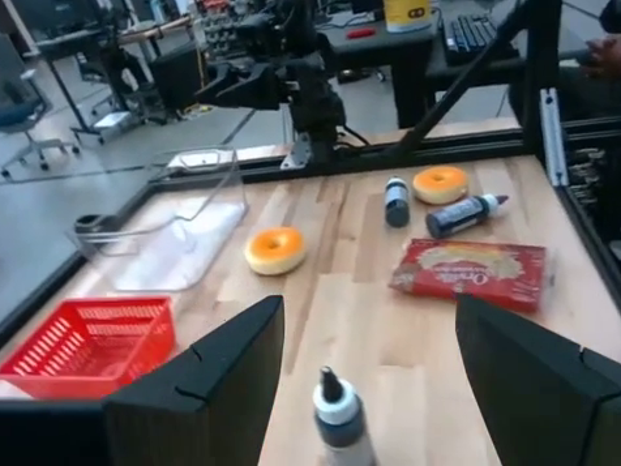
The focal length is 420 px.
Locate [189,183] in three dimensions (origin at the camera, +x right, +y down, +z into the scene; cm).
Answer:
(-23.9, -9.8, 85.4)

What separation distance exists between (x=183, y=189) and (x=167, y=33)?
491.6 cm

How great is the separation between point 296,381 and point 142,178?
3268mm

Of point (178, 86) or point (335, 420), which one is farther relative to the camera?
point (178, 86)

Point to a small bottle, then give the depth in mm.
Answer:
(337, 415), 271 mm

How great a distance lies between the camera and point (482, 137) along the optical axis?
0.724 m

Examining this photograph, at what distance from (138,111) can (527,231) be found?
4.797m

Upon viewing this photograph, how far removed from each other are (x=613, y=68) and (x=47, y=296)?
4.314 ft

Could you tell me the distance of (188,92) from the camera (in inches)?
181.72

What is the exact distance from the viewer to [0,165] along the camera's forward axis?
4.346 m

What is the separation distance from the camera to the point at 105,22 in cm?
403.2

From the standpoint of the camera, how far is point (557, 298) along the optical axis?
41.8 centimetres

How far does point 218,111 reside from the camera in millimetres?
4460

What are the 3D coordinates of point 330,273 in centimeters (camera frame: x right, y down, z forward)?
(2.6, 5.2, 53.9)

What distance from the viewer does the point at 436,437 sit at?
0.330m

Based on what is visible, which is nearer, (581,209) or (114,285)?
(581,209)

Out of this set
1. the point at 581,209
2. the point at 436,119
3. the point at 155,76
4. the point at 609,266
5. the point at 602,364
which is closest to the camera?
the point at 602,364

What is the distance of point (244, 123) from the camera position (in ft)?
12.984
